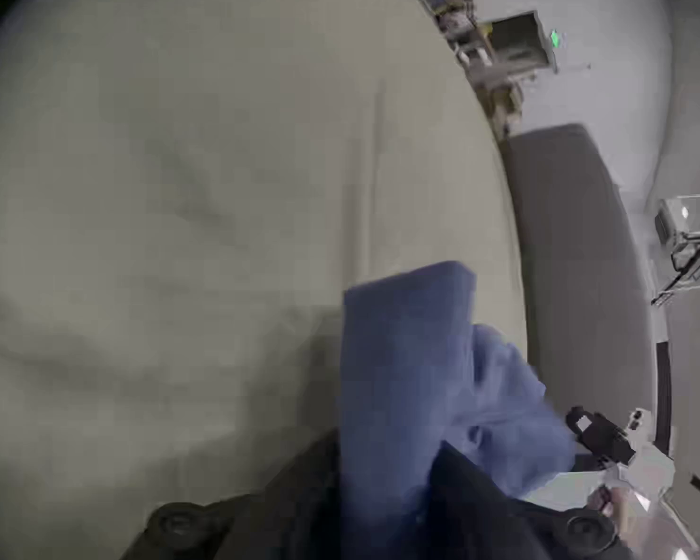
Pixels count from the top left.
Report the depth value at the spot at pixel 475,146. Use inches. approximately 21.1 inches
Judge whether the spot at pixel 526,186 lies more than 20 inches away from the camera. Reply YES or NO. YES
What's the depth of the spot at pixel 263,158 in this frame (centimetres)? approximately 11.2 centimetres
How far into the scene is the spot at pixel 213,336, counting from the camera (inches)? approximately 3.5 inches
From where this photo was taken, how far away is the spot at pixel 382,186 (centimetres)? approximately 18.6 centimetres
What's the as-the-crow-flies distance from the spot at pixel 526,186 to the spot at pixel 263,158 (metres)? approximately 1.285 metres
